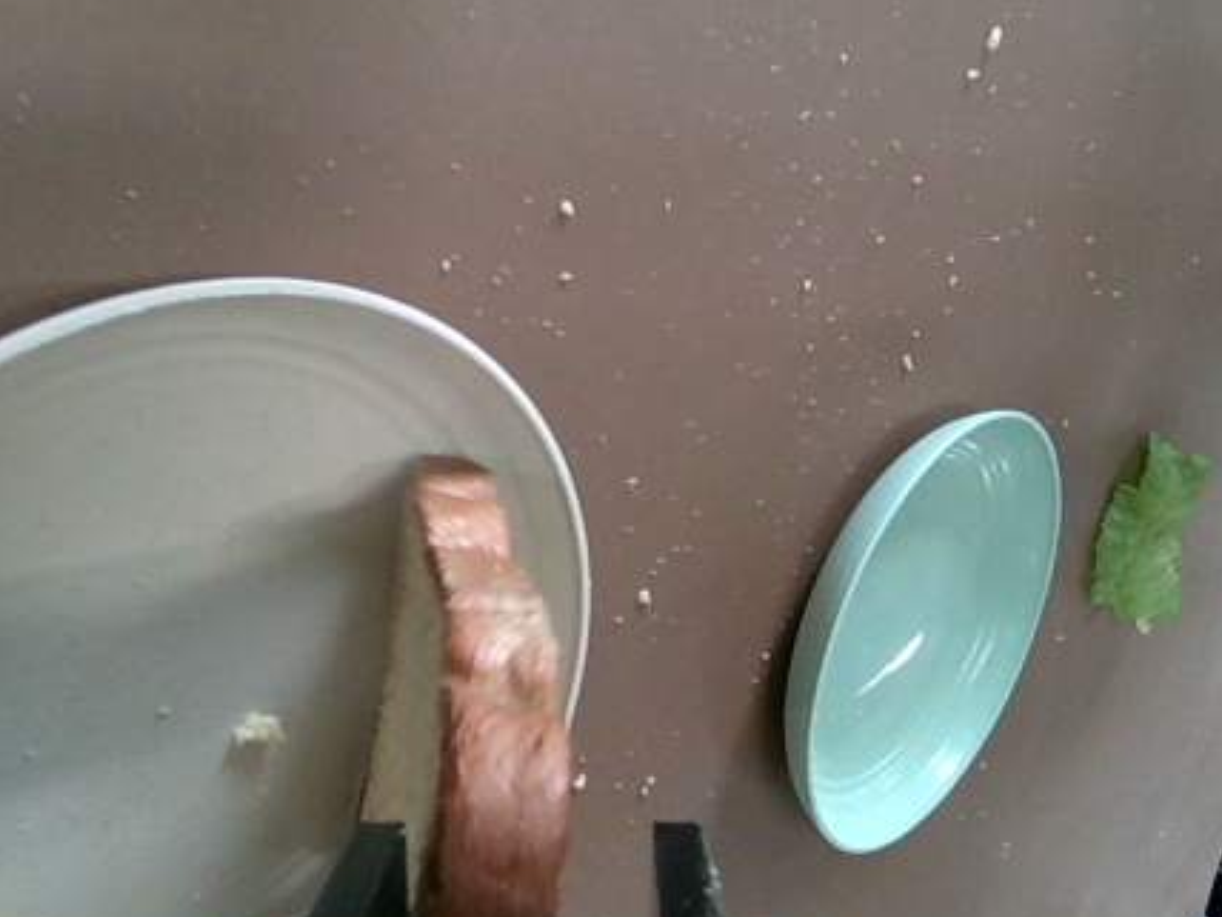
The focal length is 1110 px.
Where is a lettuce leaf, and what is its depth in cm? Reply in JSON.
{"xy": [1143, 524], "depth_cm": 68.8}
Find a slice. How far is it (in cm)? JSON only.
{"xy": [469, 747], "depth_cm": 15.8}
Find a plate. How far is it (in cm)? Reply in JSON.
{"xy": [926, 598], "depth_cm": 50.4}
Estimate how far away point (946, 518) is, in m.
0.49
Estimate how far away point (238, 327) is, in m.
0.22
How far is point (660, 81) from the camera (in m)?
0.30
